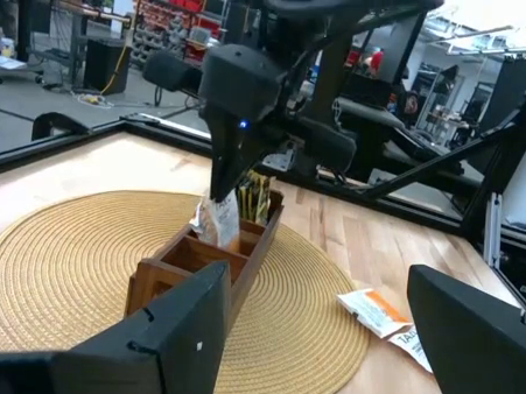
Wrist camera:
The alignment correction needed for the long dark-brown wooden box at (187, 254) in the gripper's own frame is 0.108 m left and 0.103 m down.
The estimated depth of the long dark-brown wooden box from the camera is 0.357 m.
